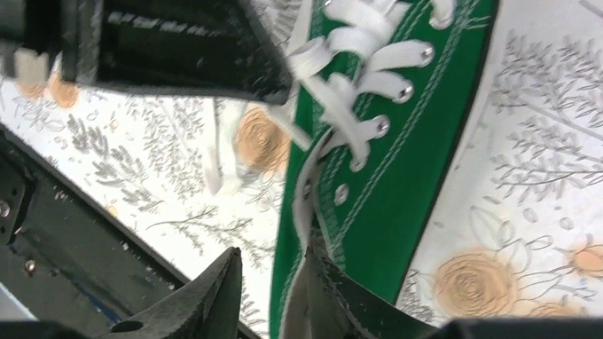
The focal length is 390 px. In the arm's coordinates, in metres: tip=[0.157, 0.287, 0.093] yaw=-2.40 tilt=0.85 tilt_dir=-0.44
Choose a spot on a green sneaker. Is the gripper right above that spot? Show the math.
Green sneaker: at (400, 40)
Where the gripper would land: (292, 245)
Offset right in the picture ≈ 0.042 m
Offset up in the picture ≈ 0.085 m
Picture right, in the arm's axes = (cos(yaw), sin(yaw)) = (cos(-2.40), sin(-2.40)) = (-0.737, -0.675)
Picture up, in the arm's axes = (-sin(yaw), cos(yaw)) = (0.675, -0.737)
Move = offset right × picture right + offset up × picture up = 0.042 × (-0.737, -0.675) + 0.085 × (0.675, -0.737) = (0.026, -0.091) m
Goal = tip + move = (0.157, 0.287) + (0.026, -0.091) = (0.183, 0.196) m
Length of the move = √(0.026² + (-0.091)²) = 0.095 m
Lined up (within 0.02 m)? 0.095 ≥ 0.02, so no
